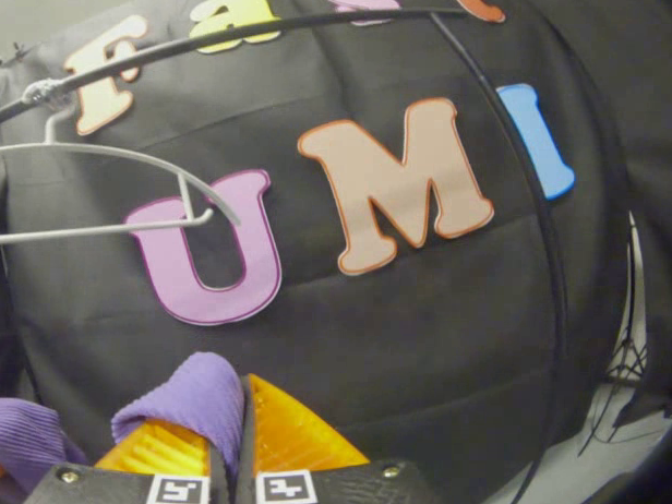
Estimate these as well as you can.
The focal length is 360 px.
What's the depth of the spot at (45, 47) in this frame? [cm] Round it.
60cm
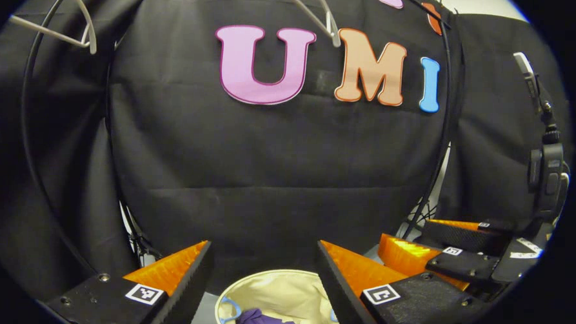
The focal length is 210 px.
What's the depth of the spot at (193, 92) in this frame? [cm] Round it.
49cm
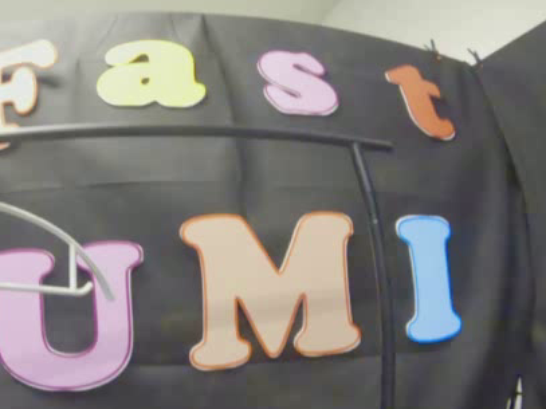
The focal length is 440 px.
What's the depth of the spot at (200, 22) in this frame? [cm] Round it.
111cm
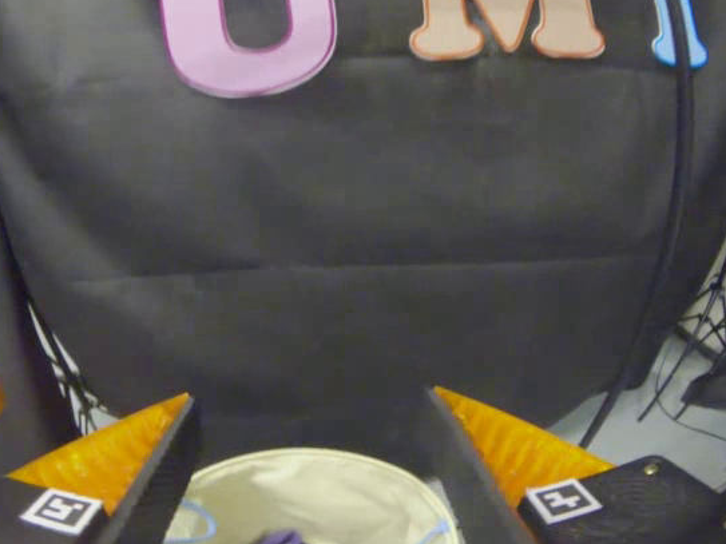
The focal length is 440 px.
What's the depth of the spot at (277, 3) in this frame? [cm] Round it.
49cm
